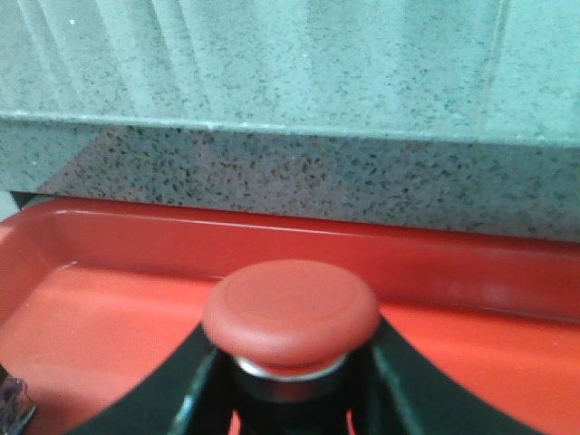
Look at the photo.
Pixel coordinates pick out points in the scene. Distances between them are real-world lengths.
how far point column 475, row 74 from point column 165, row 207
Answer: 5.7 inches
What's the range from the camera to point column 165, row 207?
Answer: 8.2 inches
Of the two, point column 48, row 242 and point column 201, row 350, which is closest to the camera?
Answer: Point column 201, row 350
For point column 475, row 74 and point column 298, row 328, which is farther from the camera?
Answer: Point column 475, row 74
